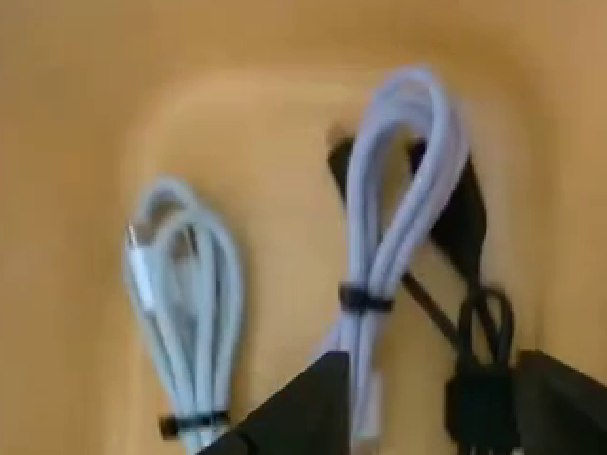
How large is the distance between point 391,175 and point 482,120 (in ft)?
0.097

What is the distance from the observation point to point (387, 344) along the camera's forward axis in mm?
160

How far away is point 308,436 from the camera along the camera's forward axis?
7.1cm

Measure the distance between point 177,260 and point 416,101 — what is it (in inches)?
2.91

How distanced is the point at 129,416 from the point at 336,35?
117 millimetres

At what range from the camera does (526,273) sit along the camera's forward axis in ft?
0.508

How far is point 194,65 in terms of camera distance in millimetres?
177

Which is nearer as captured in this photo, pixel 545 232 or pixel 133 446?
pixel 545 232

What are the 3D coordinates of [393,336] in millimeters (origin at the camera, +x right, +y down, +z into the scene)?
(24, 29, 160)

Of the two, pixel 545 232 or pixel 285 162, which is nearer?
pixel 545 232

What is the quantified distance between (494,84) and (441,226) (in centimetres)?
4.0

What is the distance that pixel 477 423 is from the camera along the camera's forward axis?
14.4cm

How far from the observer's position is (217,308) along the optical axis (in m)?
0.164

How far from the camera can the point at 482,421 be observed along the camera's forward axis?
0.144m

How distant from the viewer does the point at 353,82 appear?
17.1cm

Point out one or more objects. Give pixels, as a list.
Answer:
- black cable (478,419)

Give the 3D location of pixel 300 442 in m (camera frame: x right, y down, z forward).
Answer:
(0.000, 0.025, 0.070)
